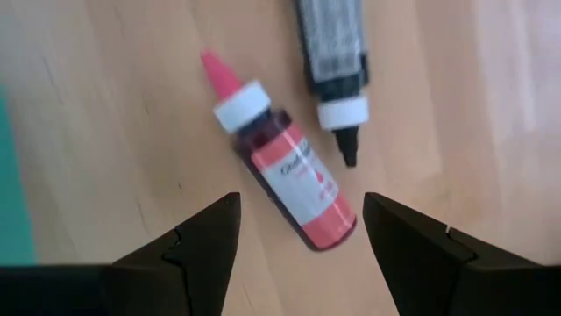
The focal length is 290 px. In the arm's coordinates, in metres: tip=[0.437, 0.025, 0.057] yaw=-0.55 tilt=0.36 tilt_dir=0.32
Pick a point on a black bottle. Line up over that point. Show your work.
Black bottle: at (331, 53)
Where the gripper would land: (286, 188)
Offset right in the image ≈ 0.026 m
Offset up in the image ≈ 0.067 m
Image right, in the arm's axes = (cos(yaw), sin(yaw)) = (cos(-0.55), sin(-0.55)) = (0.853, -0.523)
Image up, in the arm's axes = (-sin(yaw), cos(yaw)) = (0.523, 0.853)
Move = offset right × image right + offset up × image up = 0.026 × (0.853, -0.523) + 0.067 × (0.523, 0.853) = (0.057, 0.044) m
Target = tip + move = (0.437, 0.025) + (0.057, 0.044) = (0.494, 0.069) m
Distance to move = √(0.057² + 0.044²) = 0.072 m
Already lined up (within 0.02 m)? 0.072 ≥ 0.02, so no
